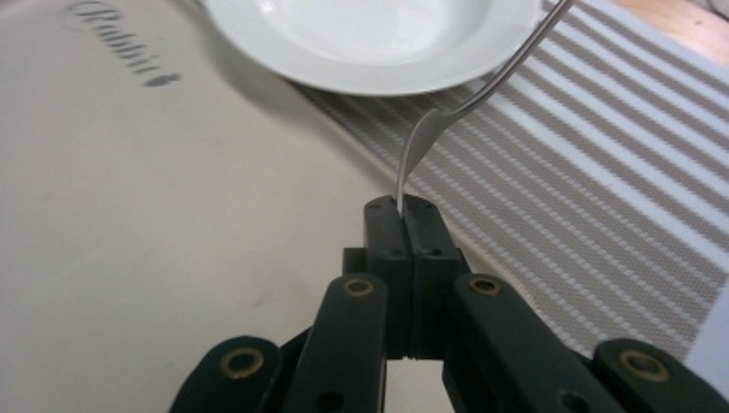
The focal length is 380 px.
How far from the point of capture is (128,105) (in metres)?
0.21

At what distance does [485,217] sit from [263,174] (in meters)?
0.12

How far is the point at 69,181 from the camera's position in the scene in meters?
0.19

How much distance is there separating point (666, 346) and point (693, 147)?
0.13m

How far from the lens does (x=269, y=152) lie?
0.20m

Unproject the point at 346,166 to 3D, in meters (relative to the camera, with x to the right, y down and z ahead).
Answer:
(-0.009, -0.022, 0.203)

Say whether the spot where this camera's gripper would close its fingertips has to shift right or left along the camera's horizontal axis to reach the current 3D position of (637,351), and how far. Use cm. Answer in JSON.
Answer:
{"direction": "right", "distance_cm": 3.4}

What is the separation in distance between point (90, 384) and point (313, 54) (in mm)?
196

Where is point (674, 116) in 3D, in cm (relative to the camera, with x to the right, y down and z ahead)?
(20.0, -5.8, 23.8)

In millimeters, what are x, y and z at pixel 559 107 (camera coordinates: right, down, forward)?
(124, -62, 236)

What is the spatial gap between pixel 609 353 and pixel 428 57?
0.682ft

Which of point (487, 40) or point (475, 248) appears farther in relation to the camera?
point (487, 40)

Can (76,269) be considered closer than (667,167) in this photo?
Yes

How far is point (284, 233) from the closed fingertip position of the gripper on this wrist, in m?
0.09

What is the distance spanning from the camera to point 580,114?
23.4cm

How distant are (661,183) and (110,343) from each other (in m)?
0.30

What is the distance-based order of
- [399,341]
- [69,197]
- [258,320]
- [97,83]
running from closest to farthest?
[399,341] → [258,320] → [69,197] → [97,83]

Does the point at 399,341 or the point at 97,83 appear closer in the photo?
the point at 399,341

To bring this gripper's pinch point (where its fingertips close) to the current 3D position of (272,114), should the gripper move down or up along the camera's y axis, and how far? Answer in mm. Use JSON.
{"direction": "up", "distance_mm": 59}

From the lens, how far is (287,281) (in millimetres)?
176

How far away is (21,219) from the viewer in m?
0.18

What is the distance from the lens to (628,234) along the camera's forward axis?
20.0 cm

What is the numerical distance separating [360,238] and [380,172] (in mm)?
37

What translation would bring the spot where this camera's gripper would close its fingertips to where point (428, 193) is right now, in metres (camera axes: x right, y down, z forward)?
(0.027, -0.013, 0.091)

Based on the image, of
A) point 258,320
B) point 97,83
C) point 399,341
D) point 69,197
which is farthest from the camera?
point 97,83

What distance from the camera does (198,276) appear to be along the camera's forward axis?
0.17m

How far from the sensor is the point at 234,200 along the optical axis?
0.631 feet
